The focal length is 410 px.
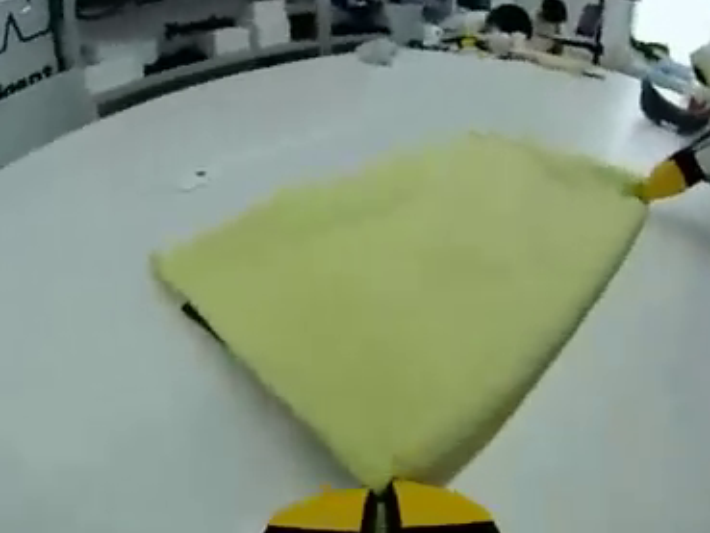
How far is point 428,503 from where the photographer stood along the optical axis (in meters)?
0.089

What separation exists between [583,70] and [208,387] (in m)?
1.403

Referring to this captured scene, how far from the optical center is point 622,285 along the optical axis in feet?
0.721

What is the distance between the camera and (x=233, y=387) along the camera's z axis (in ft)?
0.569

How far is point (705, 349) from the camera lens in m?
0.171

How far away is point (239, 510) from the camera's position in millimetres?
126

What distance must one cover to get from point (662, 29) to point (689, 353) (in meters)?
6.082

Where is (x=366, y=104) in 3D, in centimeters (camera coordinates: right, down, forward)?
(1.5, -23.7, 56.7)

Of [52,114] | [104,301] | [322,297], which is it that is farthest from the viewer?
[52,114]

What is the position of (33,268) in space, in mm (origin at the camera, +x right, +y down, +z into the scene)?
(-274, -6, 269)

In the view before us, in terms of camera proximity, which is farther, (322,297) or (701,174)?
(701,174)

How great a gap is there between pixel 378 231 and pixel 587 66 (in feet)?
5.077

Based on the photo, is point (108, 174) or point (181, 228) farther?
point (108, 174)

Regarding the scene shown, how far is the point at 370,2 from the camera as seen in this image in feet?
10.333

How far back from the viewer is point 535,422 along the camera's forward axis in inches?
5.89

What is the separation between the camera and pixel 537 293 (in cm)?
21.0

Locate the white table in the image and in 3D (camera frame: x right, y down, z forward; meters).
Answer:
[35, 403], at (-0.175, 0.068, 0.162)

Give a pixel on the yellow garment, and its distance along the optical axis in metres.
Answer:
(408,293), 0.206 metres

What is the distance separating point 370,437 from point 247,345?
0.248 ft
